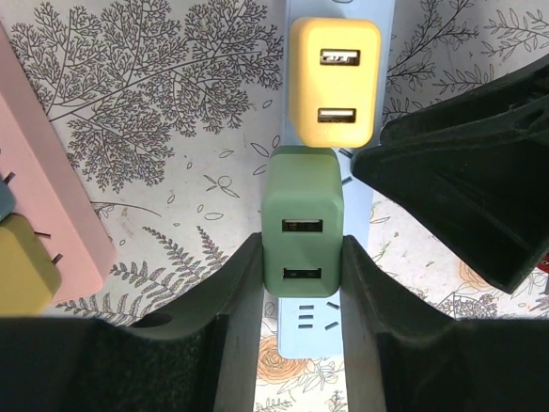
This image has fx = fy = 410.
Planning a pinch grasp on the yellow plug at (x=334, y=44): how wide is it? (Unit: centimeters) Round it.

3 centimeters

Next: overall length of the yellow plug at (x=334, y=44). (Unit: centimeters) Round it.

4 centimeters

